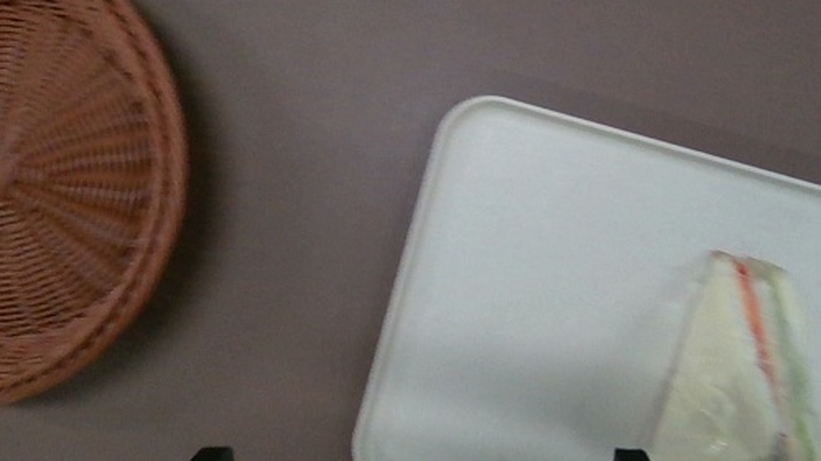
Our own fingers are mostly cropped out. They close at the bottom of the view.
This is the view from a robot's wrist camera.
Query: Measure the gap from the fingertips to the basket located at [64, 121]. Answer in centimeters. Return JSON.
Result: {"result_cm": 38.2}
